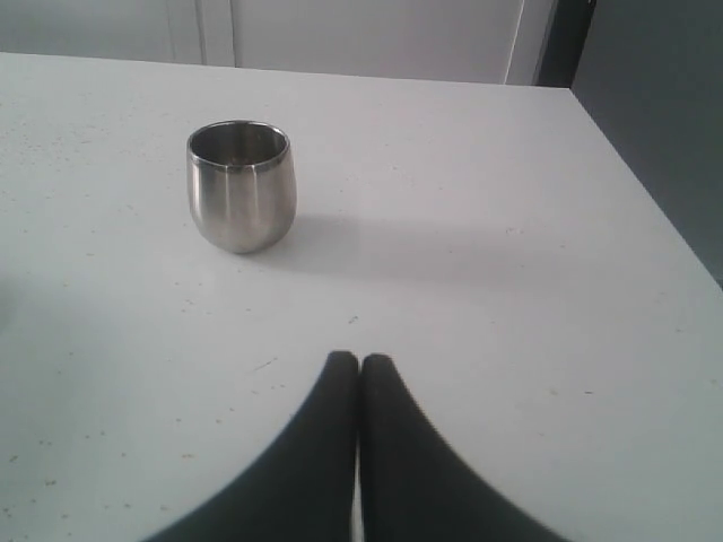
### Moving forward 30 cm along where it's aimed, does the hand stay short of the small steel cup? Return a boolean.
false

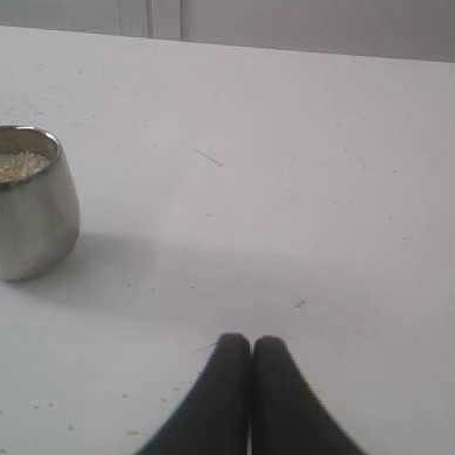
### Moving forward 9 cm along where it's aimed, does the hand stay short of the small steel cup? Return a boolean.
true

